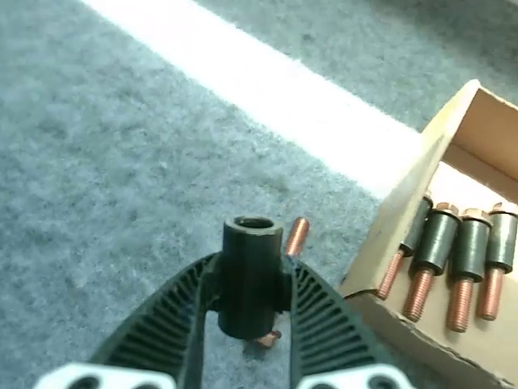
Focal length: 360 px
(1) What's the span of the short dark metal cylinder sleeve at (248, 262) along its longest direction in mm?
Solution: ~40 mm
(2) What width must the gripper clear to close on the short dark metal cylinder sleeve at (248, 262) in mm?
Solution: ~19 mm
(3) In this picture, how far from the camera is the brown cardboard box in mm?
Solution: ~262 mm
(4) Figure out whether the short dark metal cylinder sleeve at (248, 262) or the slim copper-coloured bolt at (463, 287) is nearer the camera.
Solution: The short dark metal cylinder sleeve
